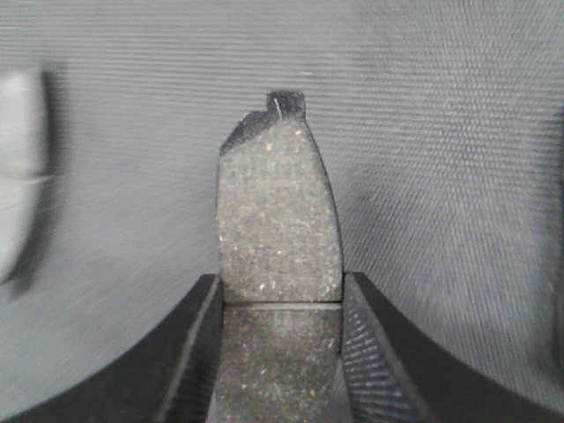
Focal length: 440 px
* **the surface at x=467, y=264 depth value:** 153 mm
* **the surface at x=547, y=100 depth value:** 144 mm
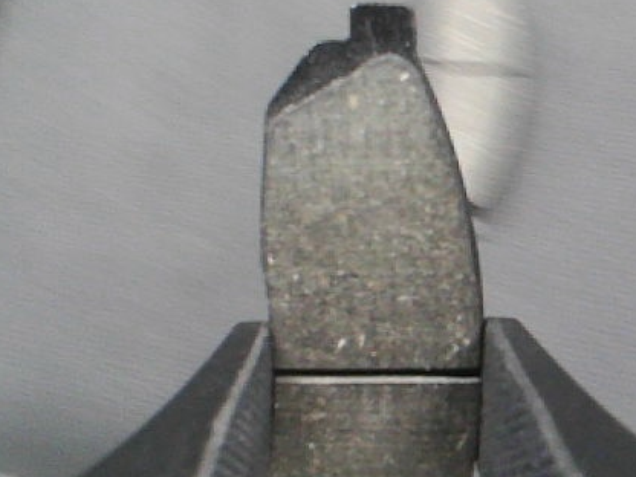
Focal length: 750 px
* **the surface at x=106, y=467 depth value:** 82 mm
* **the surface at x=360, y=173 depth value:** 115 mm
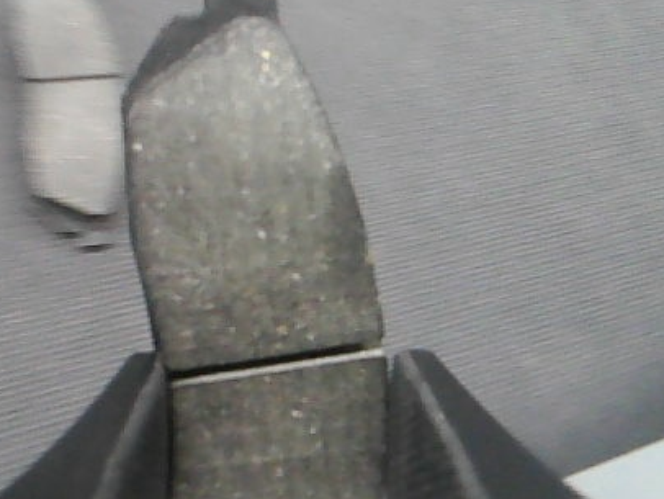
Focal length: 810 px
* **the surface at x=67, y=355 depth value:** 269 mm
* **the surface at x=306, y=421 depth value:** 119 mm
